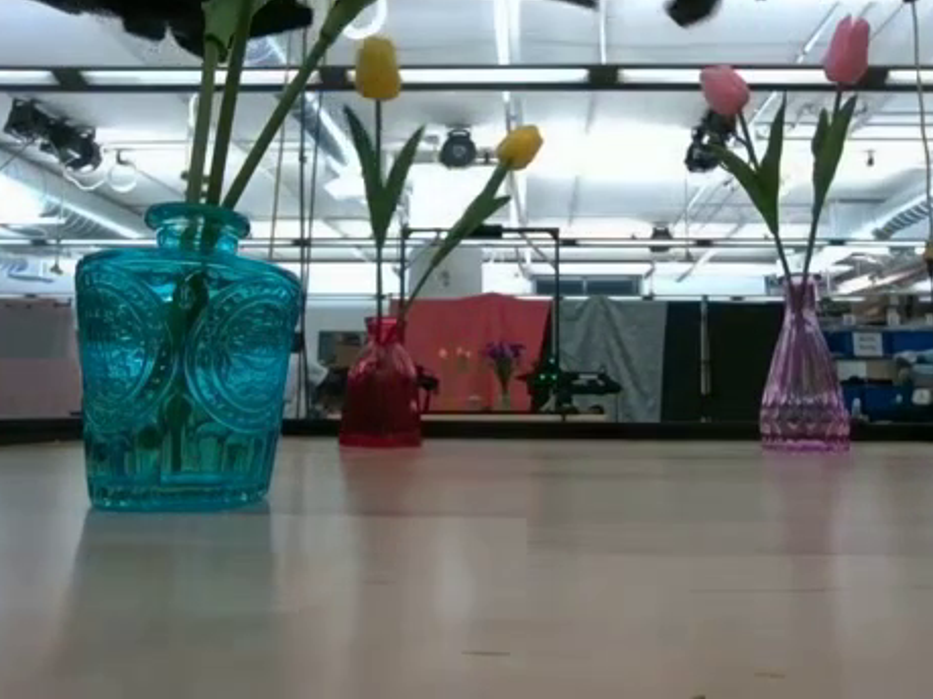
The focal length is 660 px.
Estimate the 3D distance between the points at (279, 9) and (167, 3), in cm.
5.5
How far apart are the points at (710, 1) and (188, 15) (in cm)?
27.9
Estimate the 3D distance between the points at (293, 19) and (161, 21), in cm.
7.7
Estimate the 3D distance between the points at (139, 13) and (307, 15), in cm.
9.8
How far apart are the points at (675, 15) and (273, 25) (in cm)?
24.1
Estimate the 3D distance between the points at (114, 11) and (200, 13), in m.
0.055
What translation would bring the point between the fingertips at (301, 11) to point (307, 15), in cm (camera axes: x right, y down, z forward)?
-0.2, -0.6, 1.7
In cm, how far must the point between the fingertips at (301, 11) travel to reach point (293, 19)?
2.0
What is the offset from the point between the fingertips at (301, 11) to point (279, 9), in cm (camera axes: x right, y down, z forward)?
-0.5, 1.0, -2.2
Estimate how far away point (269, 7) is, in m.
0.364
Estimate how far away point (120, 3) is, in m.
0.370
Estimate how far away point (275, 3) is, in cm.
36.5
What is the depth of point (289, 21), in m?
0.405
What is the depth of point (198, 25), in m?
0.408
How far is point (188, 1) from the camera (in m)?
0.350
